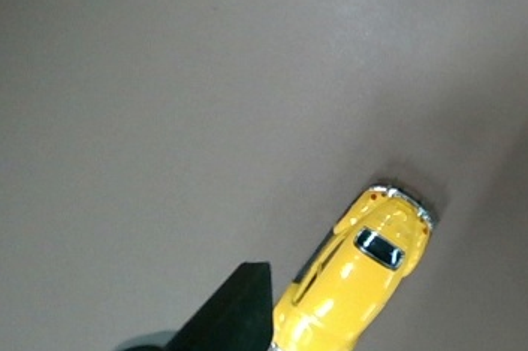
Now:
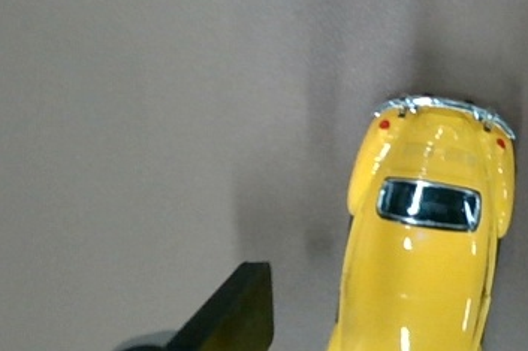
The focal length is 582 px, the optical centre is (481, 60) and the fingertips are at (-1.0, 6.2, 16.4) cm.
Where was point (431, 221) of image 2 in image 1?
[377, 256]
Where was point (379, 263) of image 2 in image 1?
[344, 265]
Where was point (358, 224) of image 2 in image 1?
[338, 242]
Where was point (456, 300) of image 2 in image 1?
[373, 299]
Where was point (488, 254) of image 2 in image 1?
[393, 284]
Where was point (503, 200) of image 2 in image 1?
[413, 260]
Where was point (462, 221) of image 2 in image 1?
[389, 263]
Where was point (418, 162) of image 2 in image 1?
[380, 223]
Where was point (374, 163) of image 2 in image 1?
[360, 213]
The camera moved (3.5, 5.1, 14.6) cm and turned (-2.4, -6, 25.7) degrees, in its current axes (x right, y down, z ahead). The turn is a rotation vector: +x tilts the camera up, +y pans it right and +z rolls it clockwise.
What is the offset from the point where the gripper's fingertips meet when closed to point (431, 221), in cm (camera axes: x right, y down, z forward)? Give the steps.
In image 1: (377, 256)
Lens distortion: small
With the camera's turn undone = (377, 256) rotated by (2.4, 6, -25.7) degrees = (526, 241)
Disparity in x = 526 - 431 = 95 px
Pixels from centre = 526 - 481 = 45 px
Depth = (focal length · move right - pixels from centre · move ahead) / disparity = (582 · 3.5 - 45 · 14.6) / 95 = (2037 - 657) / 95 = 1380 / 95 = 14.5 cm
Right of the camera = (x - centre x) · depth / focal length = (431 - 481) · 14.5 / 582 = -1.2 cm
Down from the camera = (y - centre y) · depth / focal length = (221 - 60) · 14.5 / 582 = 4.0 cm
From the fingertips = (right, down, depth) - fingertips = (-1.2, 4.0, 14.5) - (-1.0, 6.2, 16.4) = (-0.2, -2.2, -1.9) cm
Between the fingers? no
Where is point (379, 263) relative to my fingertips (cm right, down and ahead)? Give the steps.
In image 1: (344, 265)
Lens distortion: small
With the camera's turn undone = (344, 265) rotated by (2.4, 6, -25.7) degrees = (500, 261)
Disparity in x = 500 - 379 = 121 px
Pixels from centre = 500 - 481 = 19 px
Depth = (focal length · move right - pixels from centre · move ahead) / disparity = (582 · 3.5 - 19 · 14.6) / 121 = (2037 - 277.4) / 121 = 1759.6 / 121 = 14.5 cm
Right of the camera = (x - centre x) · depth / focal length = (379 - 481) · 14.5 / 582 = -2.5 cm
Down from the camera = (y - centre y) · depth / focal length = (263 - 60) · 14.5 / 582 = 5.1 cm
From the fingertips = (right, down, depth) - fingertips = (-2.5, 5.1, 14.5) - (-1.0, 6.2, 16.4) = (-1.5, -1.1, -1.9) cm
Between the fingers? maybe
